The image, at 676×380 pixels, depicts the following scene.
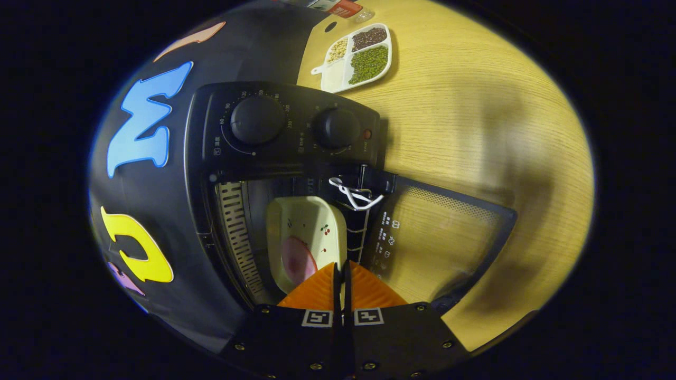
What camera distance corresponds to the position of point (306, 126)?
4.55 inches

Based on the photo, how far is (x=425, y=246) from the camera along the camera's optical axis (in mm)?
149

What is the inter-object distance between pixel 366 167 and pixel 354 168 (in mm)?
12

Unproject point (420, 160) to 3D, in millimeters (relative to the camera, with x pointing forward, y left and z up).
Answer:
(150, -79, 37)

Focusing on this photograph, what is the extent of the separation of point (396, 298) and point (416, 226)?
0.313 ft

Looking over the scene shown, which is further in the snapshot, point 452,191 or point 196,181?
point 452,191

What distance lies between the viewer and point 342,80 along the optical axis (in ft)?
0.640

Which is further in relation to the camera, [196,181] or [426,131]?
[426,131]

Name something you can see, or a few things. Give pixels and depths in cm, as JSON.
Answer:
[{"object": "black electric oven", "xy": [285, 126], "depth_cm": 10.5}, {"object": "cream plate", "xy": [311, 221], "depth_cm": 16.4}]

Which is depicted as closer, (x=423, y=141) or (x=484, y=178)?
(x=484, y=178)

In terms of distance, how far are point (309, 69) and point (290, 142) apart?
32.7 centimetres

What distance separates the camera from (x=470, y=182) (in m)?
0.112

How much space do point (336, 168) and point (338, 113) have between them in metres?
0.055

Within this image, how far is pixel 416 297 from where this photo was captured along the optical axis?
152 mm

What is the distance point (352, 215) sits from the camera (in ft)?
0.499

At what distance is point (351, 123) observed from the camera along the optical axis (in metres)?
0.124

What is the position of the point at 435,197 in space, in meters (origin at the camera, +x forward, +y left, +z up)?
(0.140, -0.089, -0.004)

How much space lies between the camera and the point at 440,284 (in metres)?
0.131
